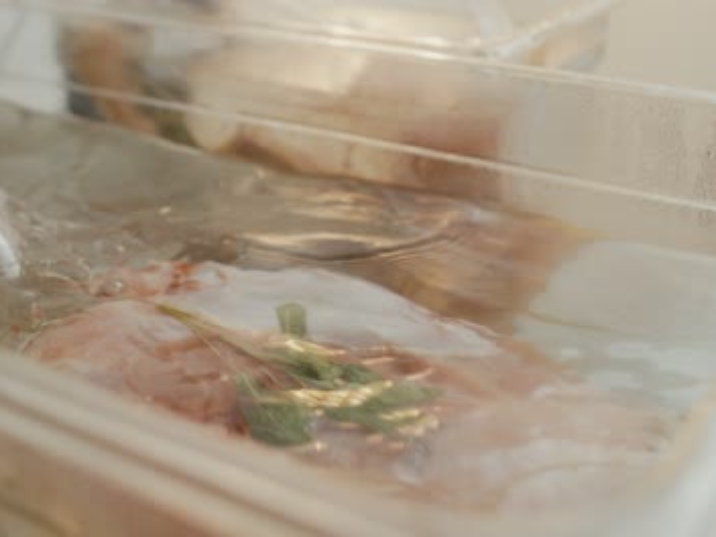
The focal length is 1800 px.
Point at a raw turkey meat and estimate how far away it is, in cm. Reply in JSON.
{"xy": [381, 342], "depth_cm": 64.0}
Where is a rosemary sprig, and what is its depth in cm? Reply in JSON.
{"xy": [316, 383], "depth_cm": 60.4}
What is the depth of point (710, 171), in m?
0.773
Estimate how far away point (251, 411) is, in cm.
58.3
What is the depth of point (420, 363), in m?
0.621
